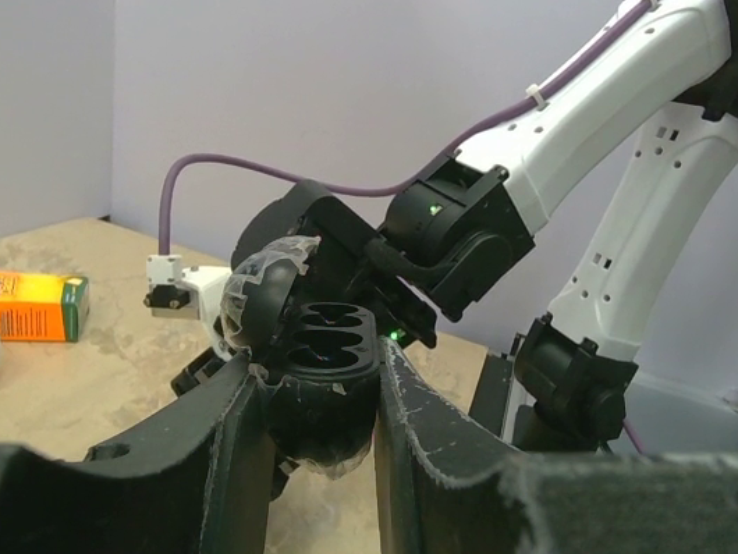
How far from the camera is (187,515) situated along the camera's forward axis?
0.197ft

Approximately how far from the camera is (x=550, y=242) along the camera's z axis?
731mm

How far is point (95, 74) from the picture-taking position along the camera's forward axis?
84.4 cm

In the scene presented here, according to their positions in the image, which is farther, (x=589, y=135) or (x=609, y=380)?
(x=609, y=380)

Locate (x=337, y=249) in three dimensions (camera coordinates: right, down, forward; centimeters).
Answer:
(-1.7, -1.5, 29.7)

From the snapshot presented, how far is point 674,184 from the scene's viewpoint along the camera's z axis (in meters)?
0.392

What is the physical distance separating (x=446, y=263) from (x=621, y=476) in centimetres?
27.8

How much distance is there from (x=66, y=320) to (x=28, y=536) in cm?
59.4

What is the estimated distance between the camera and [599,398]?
430 mm

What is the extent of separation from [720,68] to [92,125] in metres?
0.863

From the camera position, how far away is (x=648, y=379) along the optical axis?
0.723m

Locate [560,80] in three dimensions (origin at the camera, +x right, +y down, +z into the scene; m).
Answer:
(0.121, -0.125, 0.342)

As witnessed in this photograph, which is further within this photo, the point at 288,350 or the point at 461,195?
the point at 461,195

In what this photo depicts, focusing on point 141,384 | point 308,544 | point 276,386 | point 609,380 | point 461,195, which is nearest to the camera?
point 276,386

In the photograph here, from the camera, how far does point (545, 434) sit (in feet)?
1.555

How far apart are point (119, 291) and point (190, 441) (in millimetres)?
681

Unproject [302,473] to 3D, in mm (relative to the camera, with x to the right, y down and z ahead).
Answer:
(-56, 166, 460)

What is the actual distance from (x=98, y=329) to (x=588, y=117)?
53.8cm

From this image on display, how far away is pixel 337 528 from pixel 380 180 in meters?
0.490

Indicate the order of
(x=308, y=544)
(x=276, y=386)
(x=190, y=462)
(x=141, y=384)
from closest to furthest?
(x=190, y=462)
(x=276, y=386)
(x=308, y=544)
(x=141, y=384)

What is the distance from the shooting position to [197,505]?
0.064 m

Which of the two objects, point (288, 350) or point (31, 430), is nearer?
point (288, 350)

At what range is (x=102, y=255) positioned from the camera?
78.0cm
